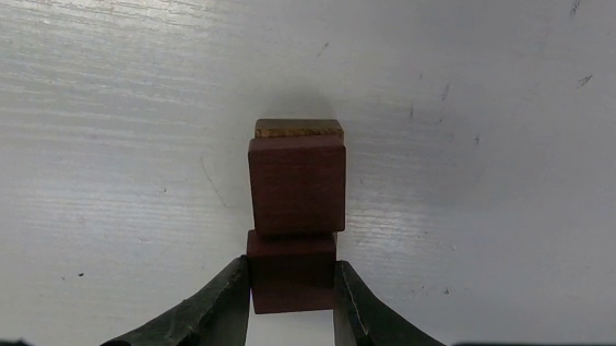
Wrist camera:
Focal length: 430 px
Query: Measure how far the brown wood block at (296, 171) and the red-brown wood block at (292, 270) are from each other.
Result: roughly 1.4 inches
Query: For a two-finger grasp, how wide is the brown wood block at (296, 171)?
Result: roughly 1.1 inches
